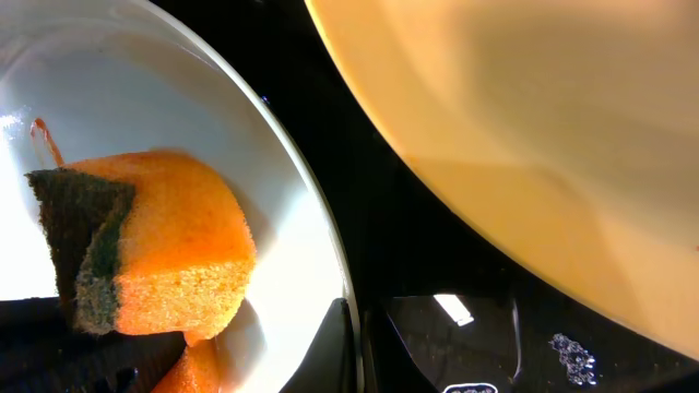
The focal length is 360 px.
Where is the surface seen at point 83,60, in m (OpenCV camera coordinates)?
(-0.089, -0.045, 0.118)

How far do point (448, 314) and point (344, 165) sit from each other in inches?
1.94

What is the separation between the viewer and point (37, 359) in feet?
0.260

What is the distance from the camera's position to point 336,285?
106mm

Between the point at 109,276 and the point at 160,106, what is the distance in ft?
0.194

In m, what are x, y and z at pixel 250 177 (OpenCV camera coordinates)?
(-0.029, -0.005, 0.106)

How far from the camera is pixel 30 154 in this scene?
0.138 metres

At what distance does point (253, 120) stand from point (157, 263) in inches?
1.81

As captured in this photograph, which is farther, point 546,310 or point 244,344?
point 244,344

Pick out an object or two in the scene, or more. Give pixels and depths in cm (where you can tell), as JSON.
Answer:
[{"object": "sponge", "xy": [164, 257], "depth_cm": 8.0}, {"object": "yellow plate", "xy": [524, 142]}]

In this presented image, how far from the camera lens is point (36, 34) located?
11.9cm

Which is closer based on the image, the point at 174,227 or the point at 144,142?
the point at 174,227

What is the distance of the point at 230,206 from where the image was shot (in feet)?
0.342

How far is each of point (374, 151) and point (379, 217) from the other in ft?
0.059

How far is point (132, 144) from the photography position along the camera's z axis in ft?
0.393

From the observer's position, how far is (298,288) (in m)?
0.113

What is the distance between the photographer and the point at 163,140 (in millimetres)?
114
